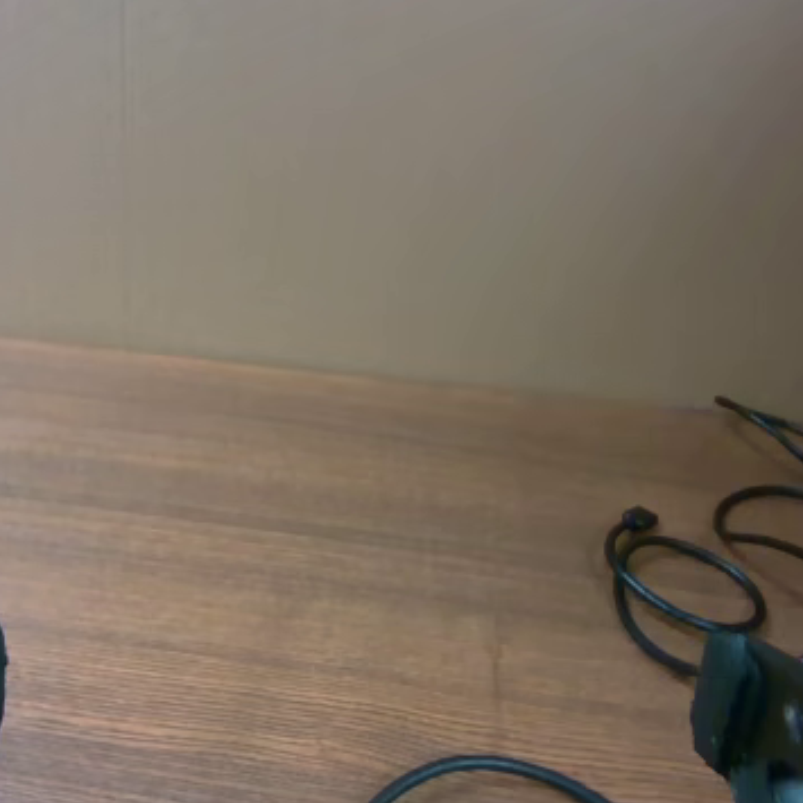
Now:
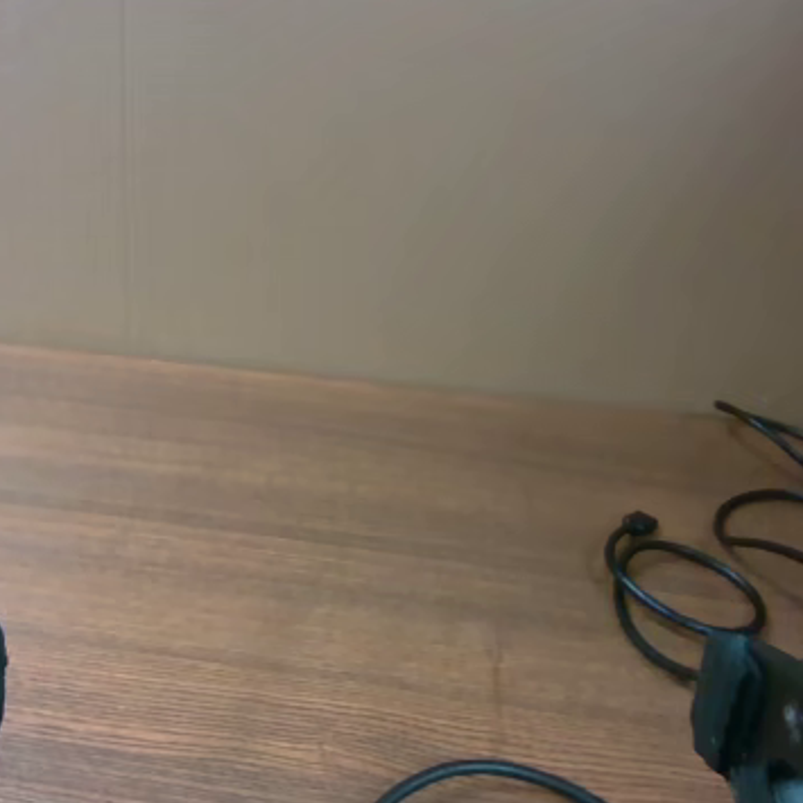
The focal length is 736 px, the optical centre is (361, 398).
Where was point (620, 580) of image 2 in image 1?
[620, 575]
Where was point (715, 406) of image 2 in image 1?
[716, 401]
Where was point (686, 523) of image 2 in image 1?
[686, 519]
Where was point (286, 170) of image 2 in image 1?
[286, 164]
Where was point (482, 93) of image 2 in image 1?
[484, 87]
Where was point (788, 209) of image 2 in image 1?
[790, 204]
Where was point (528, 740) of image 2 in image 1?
[527, 735]
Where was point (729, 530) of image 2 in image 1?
[729, 526]
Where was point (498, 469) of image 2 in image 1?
[498, 464]
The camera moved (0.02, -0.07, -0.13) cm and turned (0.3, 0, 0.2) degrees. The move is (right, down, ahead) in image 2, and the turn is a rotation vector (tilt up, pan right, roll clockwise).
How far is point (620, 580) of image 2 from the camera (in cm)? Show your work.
Match in image 1: (620, 575)
Lens distortion: small
Corrected for the turn = (620, 575) rotated by (-0.3, 0, -0.2) degrees = (621, 578)
Disparity in y = 578 - 580 = -2 px, too small to triangulate
Depth by eye ≈ 41.1 cm
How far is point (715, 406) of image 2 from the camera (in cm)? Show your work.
Match in image 1: (716, 401)
Lens distortion: small
Corrected for the turn = (716, 401) rotated by (-0.3, 0, -0.2) degrees = (716, 404)
Disparity in y = 404 - 406 = -2 px, too small to triangulate
Depth by eye ≈ 63.6 cm
